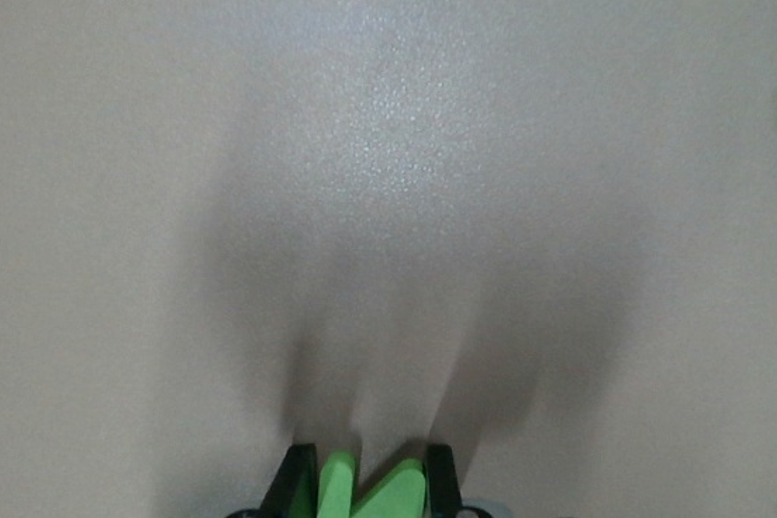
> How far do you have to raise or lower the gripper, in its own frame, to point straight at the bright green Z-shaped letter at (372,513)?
Just 0.4 cm down.
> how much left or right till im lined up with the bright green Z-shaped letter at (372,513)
0.2 cm to the right to line up with the bright green Z-shaped letter at (372,513).
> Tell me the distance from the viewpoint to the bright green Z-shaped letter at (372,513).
It's about 14.9 cm away.
